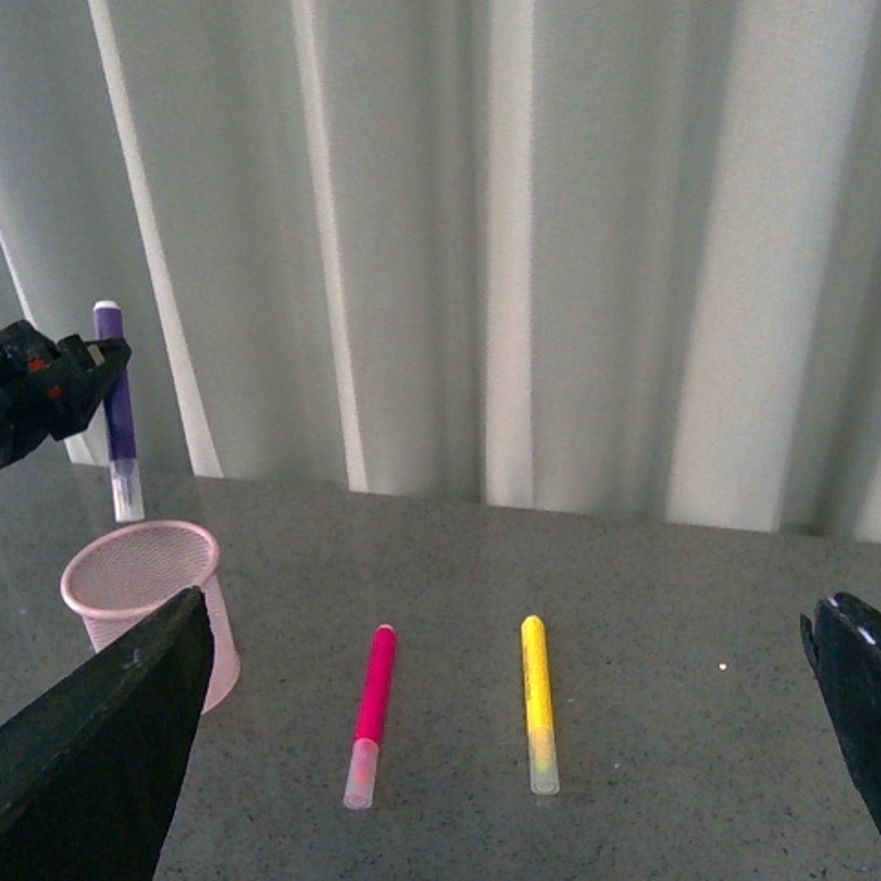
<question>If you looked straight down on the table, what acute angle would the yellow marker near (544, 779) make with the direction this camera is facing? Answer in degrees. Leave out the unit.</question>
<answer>4</answer>
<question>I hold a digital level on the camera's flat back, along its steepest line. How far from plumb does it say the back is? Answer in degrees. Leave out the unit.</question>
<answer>27</answer>
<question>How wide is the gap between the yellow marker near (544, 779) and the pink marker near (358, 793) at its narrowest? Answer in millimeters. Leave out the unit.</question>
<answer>85</answer>
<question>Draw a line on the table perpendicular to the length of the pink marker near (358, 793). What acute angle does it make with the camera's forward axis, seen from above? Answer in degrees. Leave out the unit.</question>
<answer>87</answer>
